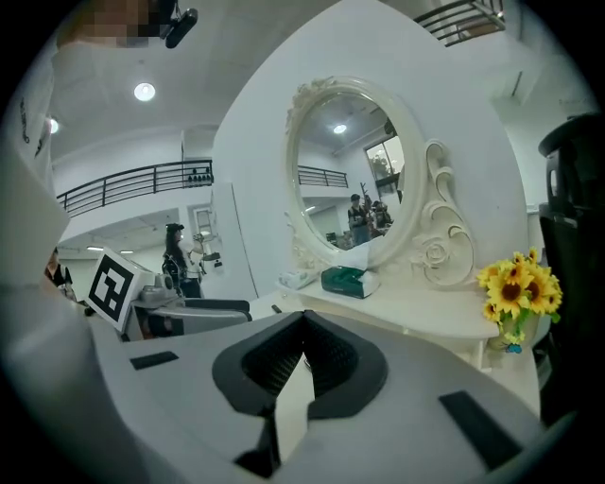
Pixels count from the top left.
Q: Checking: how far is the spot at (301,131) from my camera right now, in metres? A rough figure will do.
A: 0.52 m
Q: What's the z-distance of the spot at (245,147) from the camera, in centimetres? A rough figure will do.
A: 105 cm
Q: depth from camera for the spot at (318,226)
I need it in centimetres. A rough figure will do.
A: 59 cm
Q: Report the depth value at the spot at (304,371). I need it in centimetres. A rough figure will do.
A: 25 cm
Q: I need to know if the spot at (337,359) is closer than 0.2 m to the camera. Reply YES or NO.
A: YES
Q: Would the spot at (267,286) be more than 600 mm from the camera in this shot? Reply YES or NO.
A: YES
